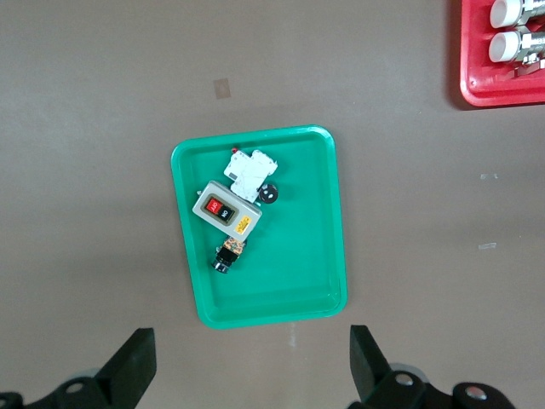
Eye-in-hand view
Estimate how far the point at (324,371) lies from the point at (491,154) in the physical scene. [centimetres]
49.7

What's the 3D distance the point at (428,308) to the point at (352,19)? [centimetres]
52.0

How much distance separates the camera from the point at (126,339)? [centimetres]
61.7

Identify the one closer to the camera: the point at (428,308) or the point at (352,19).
point at (352,19)

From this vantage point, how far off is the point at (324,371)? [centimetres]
63.5

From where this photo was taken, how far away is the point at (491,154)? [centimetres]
55.9

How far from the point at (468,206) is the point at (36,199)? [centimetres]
75.2

